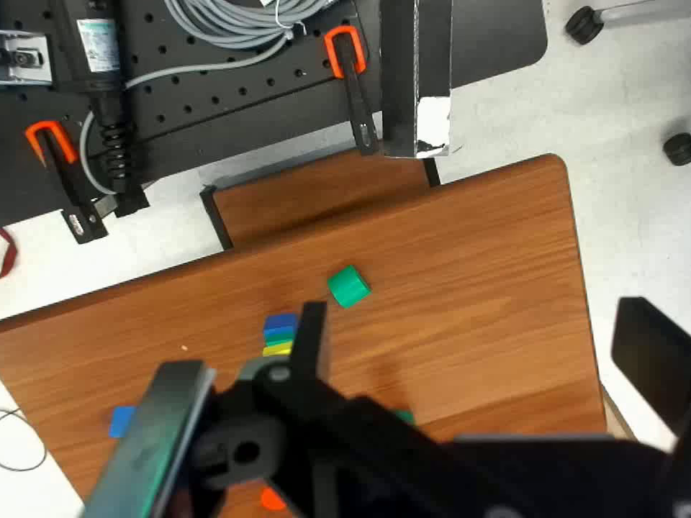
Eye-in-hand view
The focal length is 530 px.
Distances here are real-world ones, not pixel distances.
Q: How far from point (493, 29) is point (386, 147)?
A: 135 millimetres
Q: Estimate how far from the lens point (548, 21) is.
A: 1105 millimetres
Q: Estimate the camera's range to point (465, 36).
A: 449 millimetres
